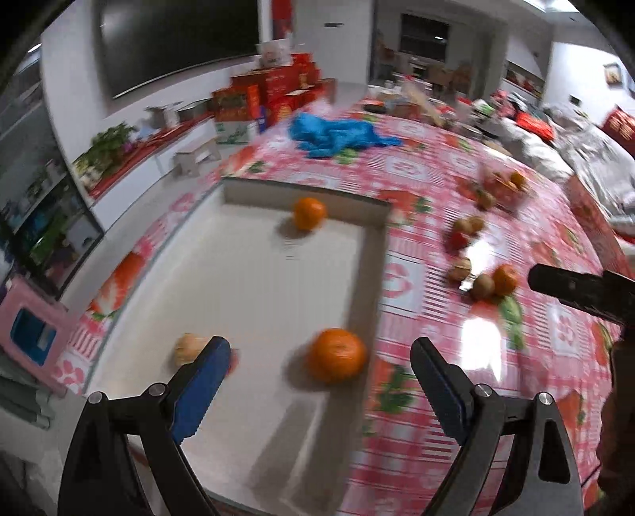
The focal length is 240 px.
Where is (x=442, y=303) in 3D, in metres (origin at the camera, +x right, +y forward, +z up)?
(0.120, 0.215, -0.031)

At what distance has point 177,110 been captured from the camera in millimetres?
1379

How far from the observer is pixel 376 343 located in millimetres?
161

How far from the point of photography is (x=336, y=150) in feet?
1.250

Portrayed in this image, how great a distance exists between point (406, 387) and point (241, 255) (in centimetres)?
19.8

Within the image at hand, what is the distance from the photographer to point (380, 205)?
0.254 metres

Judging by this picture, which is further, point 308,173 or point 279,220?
point 308,173

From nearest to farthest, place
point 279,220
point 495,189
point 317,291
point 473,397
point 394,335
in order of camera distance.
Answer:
point 473,397, point 394,335, point 317,291, point 279,220, point 495,189

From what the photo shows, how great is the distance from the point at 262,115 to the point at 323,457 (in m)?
2.090

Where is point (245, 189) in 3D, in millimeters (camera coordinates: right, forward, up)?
(-91, 282, 101)

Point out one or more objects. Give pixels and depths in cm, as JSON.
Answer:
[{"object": "white tray", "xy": [254, 278], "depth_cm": 22.6}]

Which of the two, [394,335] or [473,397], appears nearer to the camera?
[473,397]

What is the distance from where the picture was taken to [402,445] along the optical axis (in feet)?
0.458

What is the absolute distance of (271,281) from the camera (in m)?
0.224

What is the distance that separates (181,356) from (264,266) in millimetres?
117

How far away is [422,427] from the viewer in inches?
5.77

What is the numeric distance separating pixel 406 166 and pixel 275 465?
1.465 feet

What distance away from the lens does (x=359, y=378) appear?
6.61 inches
